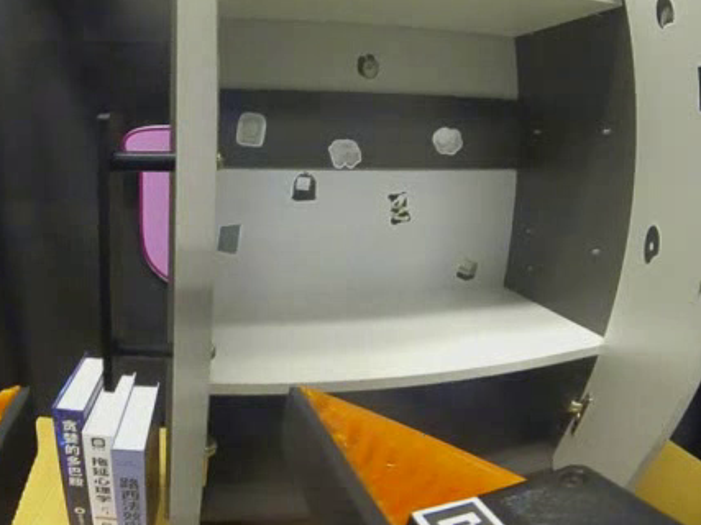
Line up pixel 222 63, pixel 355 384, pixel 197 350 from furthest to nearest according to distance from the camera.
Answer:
pixel 222 63 → pixel 355 384 → pixel 197 350

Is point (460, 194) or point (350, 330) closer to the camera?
point (350, 330)

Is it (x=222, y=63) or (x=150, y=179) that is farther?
(x=150, y=179)

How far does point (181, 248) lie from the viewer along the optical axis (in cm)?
18.5

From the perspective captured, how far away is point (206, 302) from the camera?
19.5 centimetres

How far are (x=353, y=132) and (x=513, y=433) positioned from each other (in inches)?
21.18

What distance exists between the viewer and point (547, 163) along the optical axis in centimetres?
71.9

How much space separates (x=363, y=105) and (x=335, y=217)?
0.587 ft

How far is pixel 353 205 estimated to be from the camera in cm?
73.5

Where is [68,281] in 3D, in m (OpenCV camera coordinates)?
(-0.438, 0.046, 0.742)

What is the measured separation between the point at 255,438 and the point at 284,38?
0.613 meters

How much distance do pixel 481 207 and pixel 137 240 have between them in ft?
1.774

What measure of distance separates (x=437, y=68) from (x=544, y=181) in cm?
24.3

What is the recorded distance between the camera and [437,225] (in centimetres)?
78.6

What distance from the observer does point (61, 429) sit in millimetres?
502

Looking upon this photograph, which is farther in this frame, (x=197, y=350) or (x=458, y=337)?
(x=458, y=337)

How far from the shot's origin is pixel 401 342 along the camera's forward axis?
62.0 cm

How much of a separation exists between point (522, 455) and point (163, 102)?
778mm

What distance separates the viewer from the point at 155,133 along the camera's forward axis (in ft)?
2.359

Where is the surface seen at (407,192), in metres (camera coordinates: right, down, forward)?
(0.085, -0.110, 0.756)

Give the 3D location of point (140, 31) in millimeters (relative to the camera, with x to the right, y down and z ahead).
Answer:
(-297, -389, 660)

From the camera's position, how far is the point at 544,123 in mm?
715

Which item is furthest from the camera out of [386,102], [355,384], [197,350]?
[386,102]
